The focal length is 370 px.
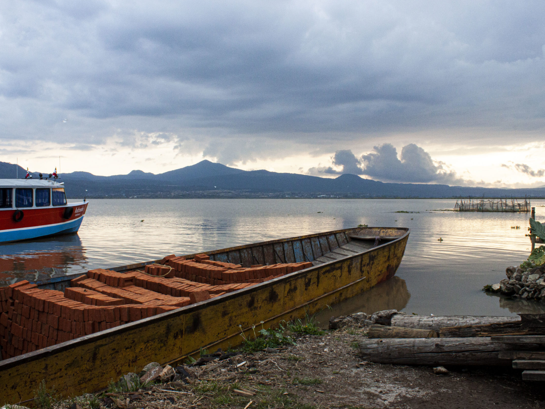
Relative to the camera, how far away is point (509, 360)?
13.9 feet

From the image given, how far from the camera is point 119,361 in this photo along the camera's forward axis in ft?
15.0

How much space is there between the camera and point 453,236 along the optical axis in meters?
29.5

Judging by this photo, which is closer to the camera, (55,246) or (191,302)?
(191,302)

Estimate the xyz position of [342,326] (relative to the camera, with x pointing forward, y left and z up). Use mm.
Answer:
(7130, -1350, -2353)

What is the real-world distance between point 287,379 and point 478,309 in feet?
26.6

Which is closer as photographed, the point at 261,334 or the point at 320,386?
the point at 320,386

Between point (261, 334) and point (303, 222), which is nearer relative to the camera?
point (261, 334)

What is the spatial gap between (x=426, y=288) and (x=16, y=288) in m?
11.9

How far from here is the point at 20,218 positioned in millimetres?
20872

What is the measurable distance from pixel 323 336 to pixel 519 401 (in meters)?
2.91

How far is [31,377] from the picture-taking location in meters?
3.88

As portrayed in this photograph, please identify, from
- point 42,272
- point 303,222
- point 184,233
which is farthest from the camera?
point 303,222

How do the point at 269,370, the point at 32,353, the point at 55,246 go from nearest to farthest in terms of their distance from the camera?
1. the point at 32,353
2. the point at 269,370
3. the point at 55,246

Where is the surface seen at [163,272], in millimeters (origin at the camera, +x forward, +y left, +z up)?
(8333, 2441, -1523)

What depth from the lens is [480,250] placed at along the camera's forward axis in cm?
2128

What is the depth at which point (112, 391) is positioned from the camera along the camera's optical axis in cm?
404

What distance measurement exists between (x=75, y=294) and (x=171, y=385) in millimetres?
3044

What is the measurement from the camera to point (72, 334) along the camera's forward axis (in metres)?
5.29

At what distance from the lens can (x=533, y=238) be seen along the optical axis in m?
19.6

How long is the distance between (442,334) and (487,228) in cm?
3611

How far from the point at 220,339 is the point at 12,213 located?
19959mm

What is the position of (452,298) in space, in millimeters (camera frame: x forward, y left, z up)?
(11472, -5570, -2909)
